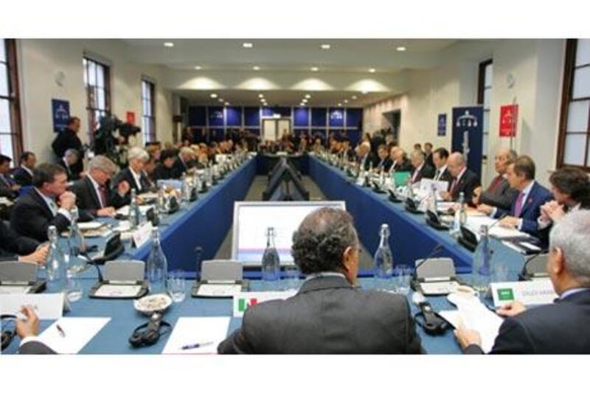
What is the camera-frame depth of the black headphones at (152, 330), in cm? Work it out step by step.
Edge pixels: (132, 347), (164, 319)
Physical size across the line of sight ≈ 13.6 cm
Apparent size = √((164 − 132)² + (347 − 319)²) = 43 px
Focal length ≈ 480 px
Distance = focal length × physical size ÷ apparent size = 480 × 13.6 ÷ 43 = 151.8 cm
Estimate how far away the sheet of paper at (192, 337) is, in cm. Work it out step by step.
Edge pixels: (162, 353), (230, 317)
Physical size across the line of sight ≈ 24.8 cm
Apparent size = √((230 − 162)² + (353 − 317)²) = 77 px
Distance = focal length × physical size ÷ apparent size = 480 × 24.8 ÷ 77 = 154.6 cm
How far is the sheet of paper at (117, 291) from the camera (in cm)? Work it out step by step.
Edge pixels: (95, 290), (140, 291)
Physical size across the line of sight ≈ 18.1 cm
Apparent size = √((140 − 95)² + (291 − 290)²) = 45 px
Distance = focal length × physical size ÷ apparent size = 480 × 18.1 ÷ 45 = 193.1 cm
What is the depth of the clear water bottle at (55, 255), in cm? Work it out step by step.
Edge pixels: (54, 226), (56, 292)
Physical size across the line of sight ≈ 27.2 cm
Apparent size = √((56 − 54)² + (292 − 226)²) = 66 px
Distance = focal length × physical size ÷ apparent size = 480 × 27.2 ÷ 66 = 197.8 cm
